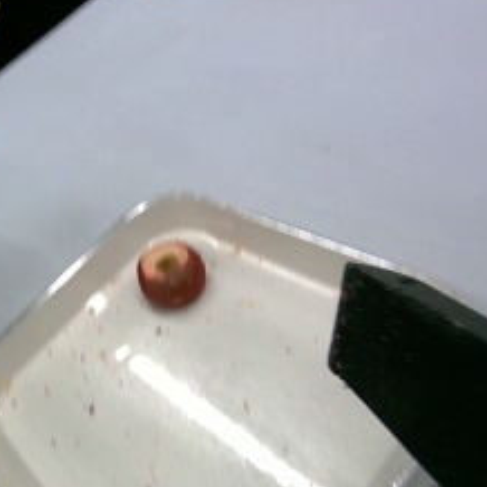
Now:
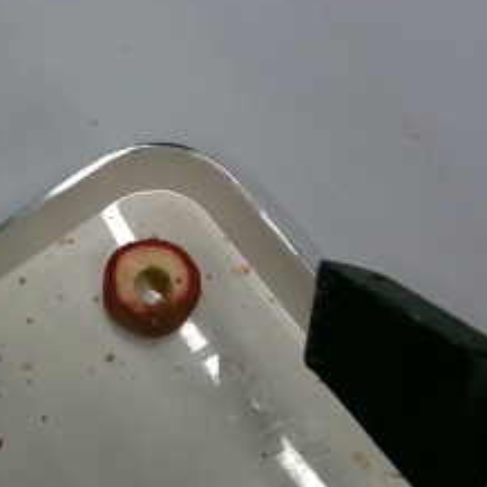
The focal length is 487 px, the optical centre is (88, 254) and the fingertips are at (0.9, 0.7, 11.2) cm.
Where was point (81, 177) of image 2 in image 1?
[114, 229]
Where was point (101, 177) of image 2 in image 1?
[128, 229]
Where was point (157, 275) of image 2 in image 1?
[169, 259]
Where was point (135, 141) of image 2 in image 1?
[147, 196]
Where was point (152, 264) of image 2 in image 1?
[164, 252]
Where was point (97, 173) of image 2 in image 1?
[125, 226]
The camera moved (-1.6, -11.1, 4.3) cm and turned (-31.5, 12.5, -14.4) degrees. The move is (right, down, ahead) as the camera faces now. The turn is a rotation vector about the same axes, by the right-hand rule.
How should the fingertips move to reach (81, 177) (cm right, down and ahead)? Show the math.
In image 1: (114, 229)
Lens distortion: small
Corrected for the turn = (114, 229) rotated by (31.5, -12.5, 14.4) degrees = (46, -86)
Disparity in y = -86 - 177 = -263 px
Pixels from centre = -86 - 254 = -340 px
Depth = (focal length · move down - pixels from centre · move ahead) / disparity = (487 · (-11.1) - (-340) · 4.3) / (-263) = (-5405.7 - (-1462)) / (-263) = -3943.7 / (-263) = 15.0 cm
Right of the camera = (x - centre x) · depth / focal length = (81 - 88) · 15.0 / 487 = -0.2 cm
Down from the camera = (y - centre y) · depth / focal length = (177 - 254) · 15.0 / 487 = -2.4 cm
From the fingertips = (right, down, depth) - fingertips = (-0.2, -2.4, 15.0) - (0.9, 0.7, 11.2) = (-1.1, -3.1, 3.8) cm
Would closing now pinch that exact spot? no
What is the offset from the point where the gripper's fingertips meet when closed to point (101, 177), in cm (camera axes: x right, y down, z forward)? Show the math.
In image 1: (128, 229)
Lens distortion: small
Corrected for the turn = (128, 229) rotated by (31.5, -12.5, 14.4) degrees = (62, -79)
Disparity in y = -79 - 177 = -256 px
Pixels from centre = -79 - 254 = -333 px
Depth = (focal length · move down - pixels from centre · move ahead) / disparity = (487 · (-11.1) - (-333) · 4.3) / (-256) = (-5405.7 - (-1431.9)) / (-256) = -3973.8 / (-256) = 15.5 cm
Right of the camera = (x - centre x) · depth / focal length = (101 - 88) · 15.5 / 487 = 0.4 cm
Down from the camera = (y - centre y) · depth / focal length = (177 - 254) · 15.5 / 487 = -2.5 cm
From the fingertips = (right, down, depth) - fingertips = (0.4, -2.5, 15.5) - (0.9, 0.7, 11.2) = (-0.5, -3.2, 4.3) cm
Would closing now pinch that exact spot? no
